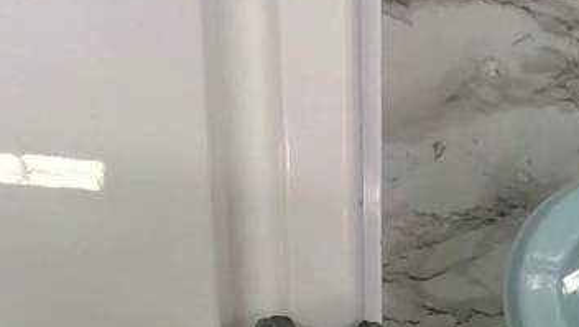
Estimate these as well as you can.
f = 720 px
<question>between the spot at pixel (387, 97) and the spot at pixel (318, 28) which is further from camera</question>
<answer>the spot at pixel (387, 97)</answer>
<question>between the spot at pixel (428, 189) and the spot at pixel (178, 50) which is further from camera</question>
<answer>the spot at pixel (428, 189)</answer>
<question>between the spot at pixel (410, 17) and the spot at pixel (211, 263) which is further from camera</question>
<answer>the spot at pixel (410, 17)</answer>
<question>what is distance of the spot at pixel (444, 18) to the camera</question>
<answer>33.7 cm</answer>
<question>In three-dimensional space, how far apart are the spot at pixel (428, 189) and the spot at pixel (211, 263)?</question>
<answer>19.7 cm</answer>
